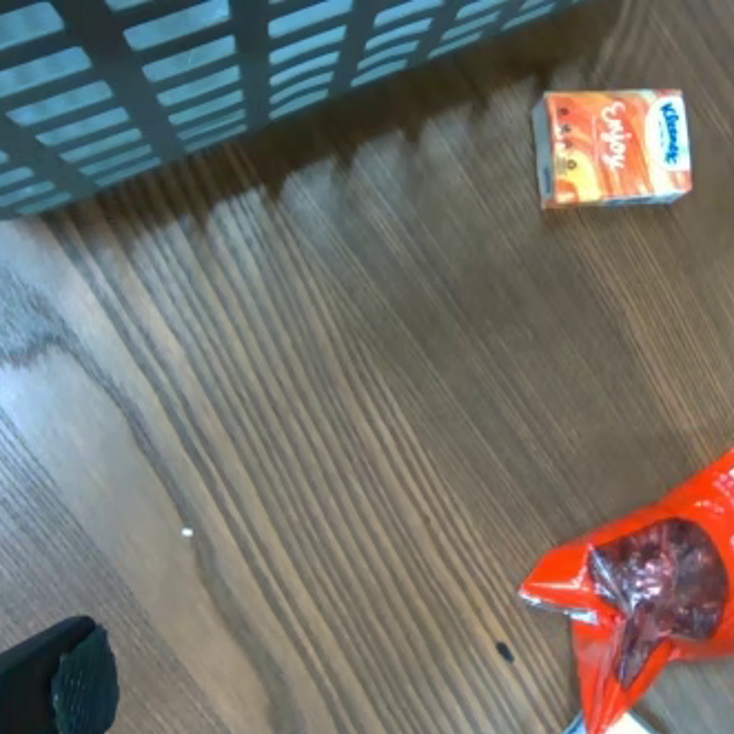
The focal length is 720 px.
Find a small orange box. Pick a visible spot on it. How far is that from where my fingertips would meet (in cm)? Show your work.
Where the fingertips would meet: pixel (466, 656), depth: about 9.5 cm
Small orange box: pixel (613, 134), depth: about 34.6 cm
Ahead = object depth - fingertip depth = 34.6 - 9.5 = 25.1 cm
Right of the fingertips: about 6.8 cm
Down from the fingertips: about -16.2 cm
Total distance = sqrt(ahead^2 + right^2 + down^2) = sqrt(25.1^2 + 6.8^2 + (-16.2)^2) = 30.6 cm
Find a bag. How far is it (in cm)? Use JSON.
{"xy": [686, 584], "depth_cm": 34.0}
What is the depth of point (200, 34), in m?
0.185
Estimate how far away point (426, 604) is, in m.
0.358
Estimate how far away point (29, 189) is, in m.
0.249
